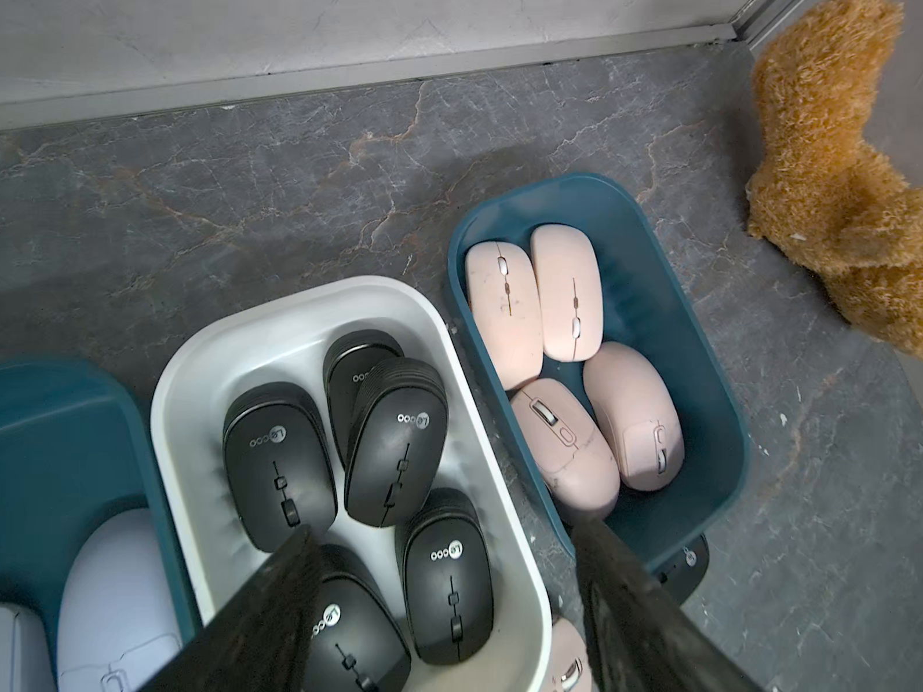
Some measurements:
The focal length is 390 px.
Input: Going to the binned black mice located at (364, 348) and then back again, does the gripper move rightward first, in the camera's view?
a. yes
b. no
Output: b
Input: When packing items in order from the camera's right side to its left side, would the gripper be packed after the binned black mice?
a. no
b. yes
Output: a
